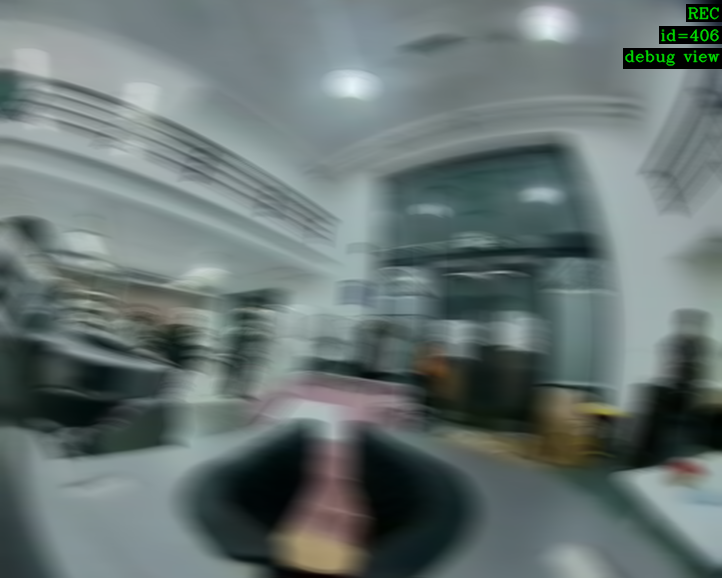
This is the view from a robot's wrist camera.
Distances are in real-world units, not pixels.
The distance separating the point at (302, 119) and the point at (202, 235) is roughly 9 ft.
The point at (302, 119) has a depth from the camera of 11 ft.
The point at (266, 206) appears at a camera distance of 11 ft.
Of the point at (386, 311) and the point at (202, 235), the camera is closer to the point at (202, 235).
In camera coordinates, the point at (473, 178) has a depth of 11 ft.
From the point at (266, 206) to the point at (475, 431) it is 15 ft.
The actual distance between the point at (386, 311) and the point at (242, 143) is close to 12 ft.
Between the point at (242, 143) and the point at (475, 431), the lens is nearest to the point at (475, 431).
